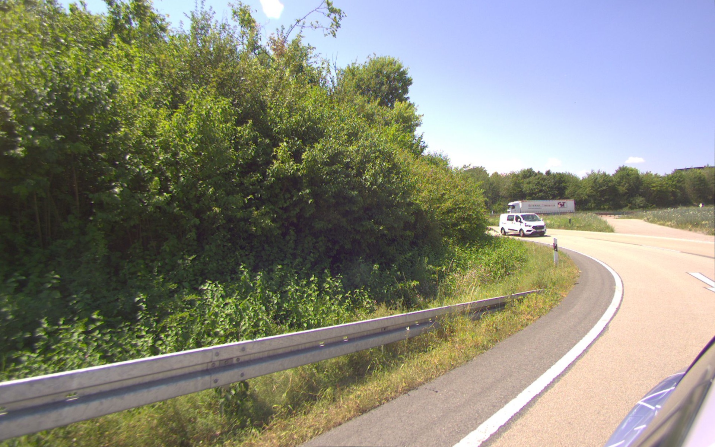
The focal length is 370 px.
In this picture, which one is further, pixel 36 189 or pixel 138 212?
pixel 138 212

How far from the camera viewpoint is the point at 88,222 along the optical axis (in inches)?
223

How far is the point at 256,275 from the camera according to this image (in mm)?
6366

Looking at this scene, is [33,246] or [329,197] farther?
[329,197]

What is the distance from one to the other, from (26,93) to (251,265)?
398cm

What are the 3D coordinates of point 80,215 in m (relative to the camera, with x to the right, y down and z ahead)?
(-4.21, -0.06, 5.71)

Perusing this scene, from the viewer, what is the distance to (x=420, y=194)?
11.1m

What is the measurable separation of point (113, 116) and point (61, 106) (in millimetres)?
1566

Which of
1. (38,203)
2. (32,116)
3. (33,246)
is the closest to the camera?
(32,116)

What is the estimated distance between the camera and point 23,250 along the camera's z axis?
5.19 m

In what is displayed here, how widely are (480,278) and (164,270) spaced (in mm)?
7705

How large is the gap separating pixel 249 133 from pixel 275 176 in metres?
0.94

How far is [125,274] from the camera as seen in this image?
19.3 feet

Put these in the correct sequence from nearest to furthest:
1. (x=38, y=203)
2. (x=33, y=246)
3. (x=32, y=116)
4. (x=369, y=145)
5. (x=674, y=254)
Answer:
1. (x=32, y=116)
2. (x=33, y=246)
3. (x=38, y=203)
4. (x=369, y=145)
5. (x=674, y=254)

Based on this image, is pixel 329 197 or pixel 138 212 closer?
pixel 138 212

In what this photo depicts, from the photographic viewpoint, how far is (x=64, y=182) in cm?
671

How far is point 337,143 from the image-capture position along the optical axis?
7.99 m

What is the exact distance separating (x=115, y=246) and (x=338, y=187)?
4140mm

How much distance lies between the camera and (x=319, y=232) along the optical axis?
8.70 metres

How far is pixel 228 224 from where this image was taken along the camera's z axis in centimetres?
722

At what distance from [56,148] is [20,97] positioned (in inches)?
26.4

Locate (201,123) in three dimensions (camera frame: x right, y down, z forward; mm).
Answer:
(-2598, -1587, 6340)

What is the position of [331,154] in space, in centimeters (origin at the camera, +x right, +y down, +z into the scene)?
(-45, -135, 806)
